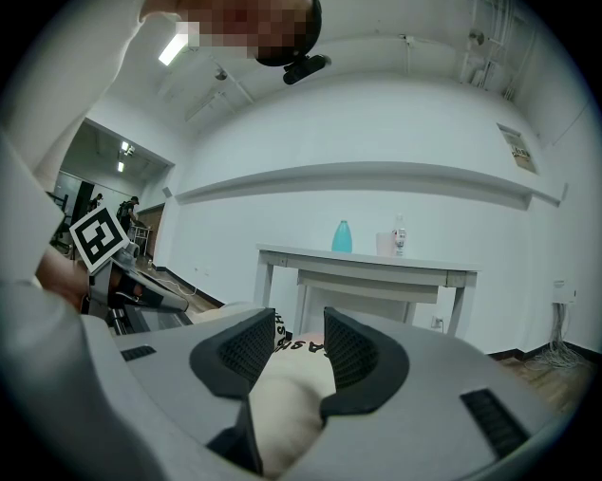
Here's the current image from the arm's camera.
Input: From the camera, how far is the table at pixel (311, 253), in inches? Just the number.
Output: 18.5
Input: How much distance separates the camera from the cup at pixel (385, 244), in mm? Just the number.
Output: 487
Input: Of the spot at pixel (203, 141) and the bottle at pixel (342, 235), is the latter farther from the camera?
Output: no
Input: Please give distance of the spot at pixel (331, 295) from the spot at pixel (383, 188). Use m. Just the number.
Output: 0.916
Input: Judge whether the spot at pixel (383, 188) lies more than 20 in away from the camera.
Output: yes
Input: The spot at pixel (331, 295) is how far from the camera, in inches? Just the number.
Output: 39.9
